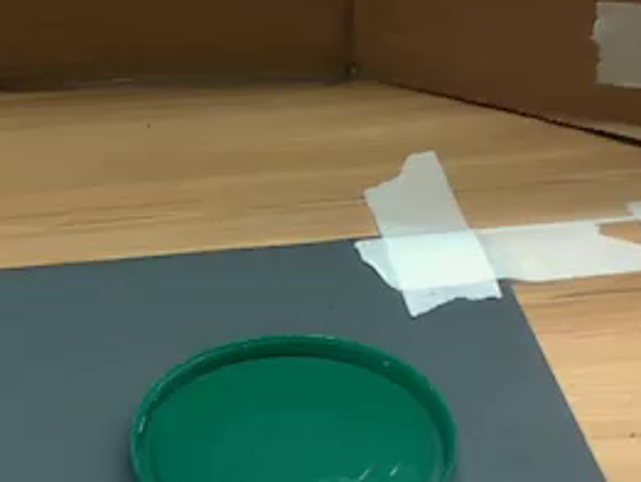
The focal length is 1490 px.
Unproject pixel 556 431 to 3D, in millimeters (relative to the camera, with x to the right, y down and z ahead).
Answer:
(65, 53, 417)

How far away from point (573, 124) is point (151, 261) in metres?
0.18

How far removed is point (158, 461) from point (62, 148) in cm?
19.3

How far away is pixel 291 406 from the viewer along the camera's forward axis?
0.42 metres

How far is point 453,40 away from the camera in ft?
1.90

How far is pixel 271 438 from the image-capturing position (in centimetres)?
40.5

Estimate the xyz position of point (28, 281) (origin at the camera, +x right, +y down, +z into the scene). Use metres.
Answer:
(-0.095, 0.013, 0.477)

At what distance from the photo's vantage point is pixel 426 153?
1.814 ft

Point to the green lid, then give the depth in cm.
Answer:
(291,453), 40.0 cm

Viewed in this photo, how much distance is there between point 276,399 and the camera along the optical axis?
0.42 m

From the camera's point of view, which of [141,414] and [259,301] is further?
[259,301]

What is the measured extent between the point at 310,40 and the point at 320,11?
0.52 inches

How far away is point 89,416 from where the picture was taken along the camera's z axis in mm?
418

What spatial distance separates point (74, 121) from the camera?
572 mm

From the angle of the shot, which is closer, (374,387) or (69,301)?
(374,387)

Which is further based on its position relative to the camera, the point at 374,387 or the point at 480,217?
the point at 480,217

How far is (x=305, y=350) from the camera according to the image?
436mm

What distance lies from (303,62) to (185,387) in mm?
218
